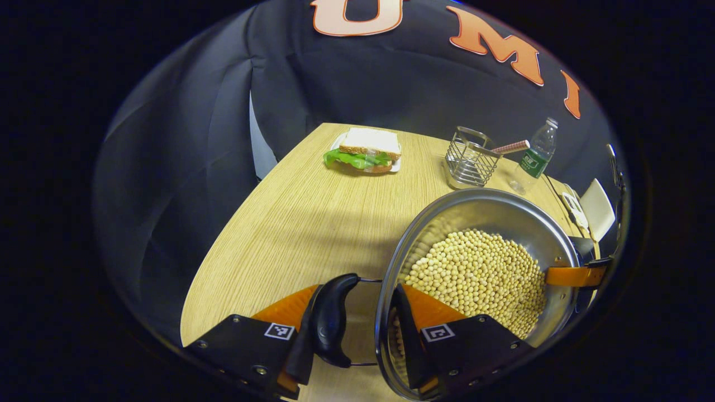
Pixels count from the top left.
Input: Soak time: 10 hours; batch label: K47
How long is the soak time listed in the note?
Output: 10 hours
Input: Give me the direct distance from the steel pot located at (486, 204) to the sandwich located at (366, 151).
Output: Roughly 21.3 cm.
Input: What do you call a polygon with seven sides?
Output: A heptagon
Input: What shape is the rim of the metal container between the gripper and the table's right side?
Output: Round
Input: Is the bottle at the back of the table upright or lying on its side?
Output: Upright
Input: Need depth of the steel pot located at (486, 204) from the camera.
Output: Roughly 18.4 cm.
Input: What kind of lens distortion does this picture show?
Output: Fisheye distortion
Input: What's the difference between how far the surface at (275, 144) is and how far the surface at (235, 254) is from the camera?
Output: Roughly 45.2 cm.
